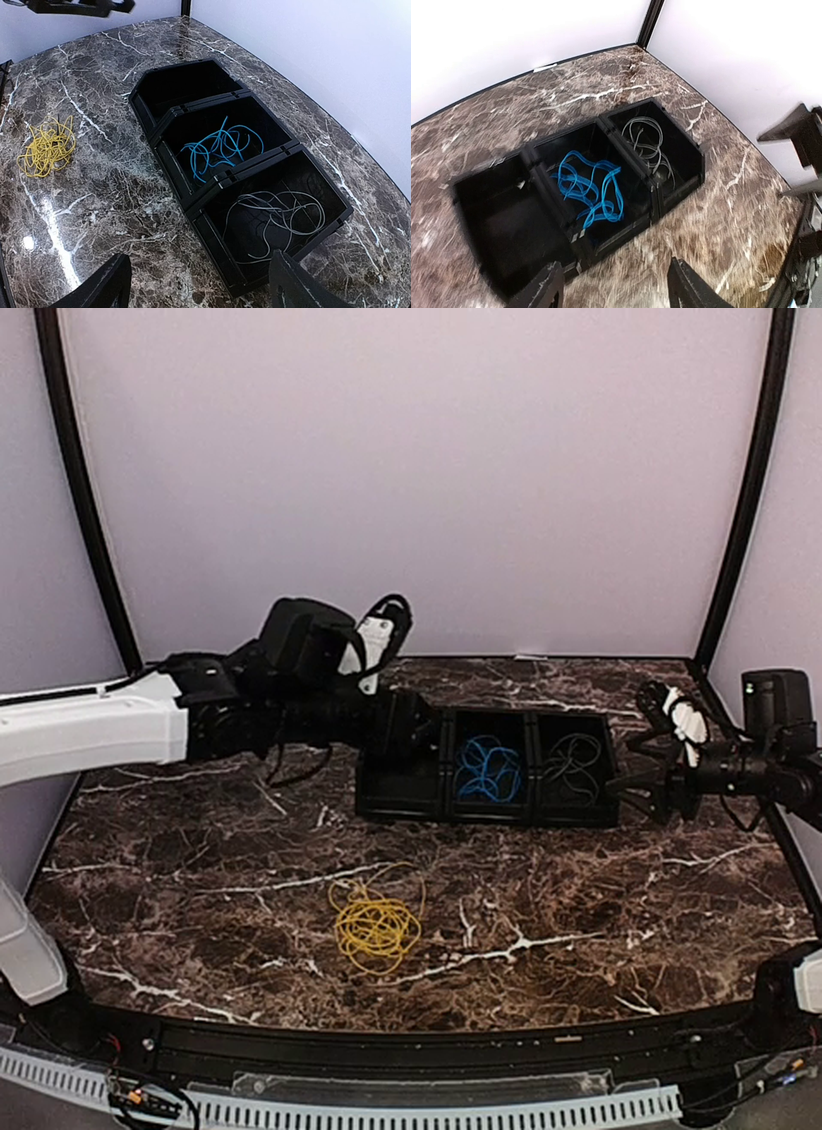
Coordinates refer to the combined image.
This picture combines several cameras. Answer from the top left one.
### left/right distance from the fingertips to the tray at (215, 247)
17 mm to the right

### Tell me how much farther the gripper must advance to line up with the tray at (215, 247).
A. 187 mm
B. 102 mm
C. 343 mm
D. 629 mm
B

